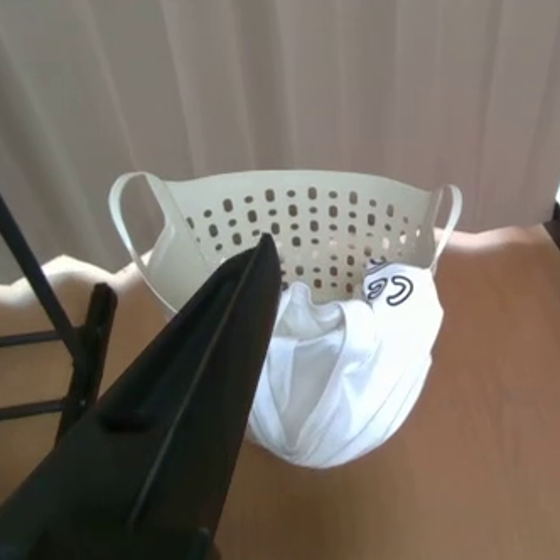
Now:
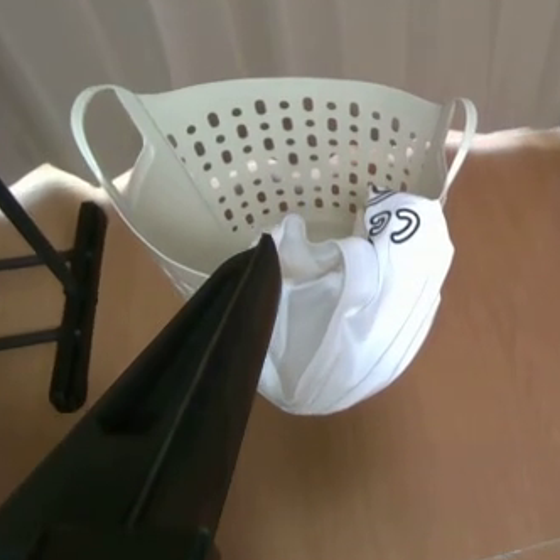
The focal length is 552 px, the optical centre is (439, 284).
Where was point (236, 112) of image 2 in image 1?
[248, 199]
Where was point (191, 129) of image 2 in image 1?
[207, 213]
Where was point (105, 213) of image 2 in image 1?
[116, 295]
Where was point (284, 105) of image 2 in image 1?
[291, 194]
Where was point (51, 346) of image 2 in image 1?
[55, 416]
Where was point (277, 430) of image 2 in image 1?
[274, 499]
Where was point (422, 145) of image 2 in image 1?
[414, 231]
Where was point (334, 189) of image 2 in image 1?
[333, 271]
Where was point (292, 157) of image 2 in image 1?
[295, 240]
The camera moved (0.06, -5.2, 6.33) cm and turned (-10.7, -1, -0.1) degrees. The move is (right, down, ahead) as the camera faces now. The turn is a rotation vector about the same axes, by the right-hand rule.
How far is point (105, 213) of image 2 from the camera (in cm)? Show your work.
Same point in image 1: (116, 295)
Lens distortion: small
Corrected for the turn = (116, 295) rotated by (10.7, 1, 0.1) degrees = (125, 191)
Shift in y = 191 - 213 = -22 px
Pixels from centre = 191 - 284 = -93 px
Depth = (focal length * move down - pixels from centre * move ahead) / shift = (552 * (-5.2) - (-93) * 6.33) / (-22) = (-2870.4 - (-588.69)) / (-22) = -2281.71 / (-22) = 103.7 cm
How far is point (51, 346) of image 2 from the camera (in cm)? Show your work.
Same point in image 1: (55, 416)
Lens distortion: too large to triangulate
Estimated depth ≈ 86.0 cm
